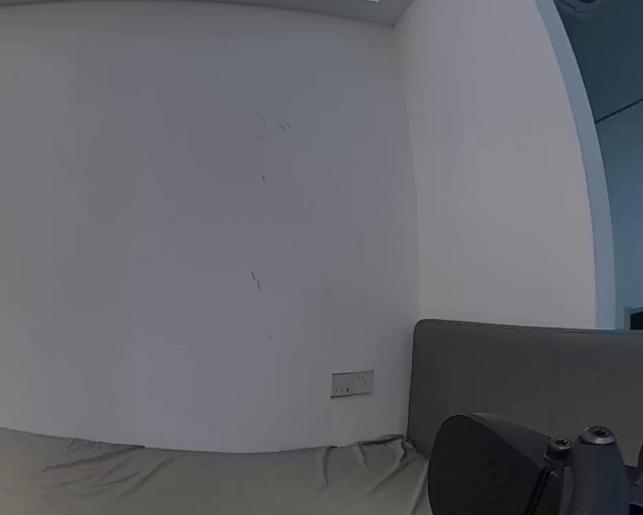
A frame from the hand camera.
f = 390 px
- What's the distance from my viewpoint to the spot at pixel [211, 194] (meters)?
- Approx. 1.40m
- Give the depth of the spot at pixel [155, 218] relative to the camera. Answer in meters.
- Approx. 1.33m
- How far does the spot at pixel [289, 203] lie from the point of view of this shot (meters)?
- Approx. 1.50m
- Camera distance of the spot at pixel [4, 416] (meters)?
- Approx. 1.07m
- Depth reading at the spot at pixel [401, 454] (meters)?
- Approx. 1.41m
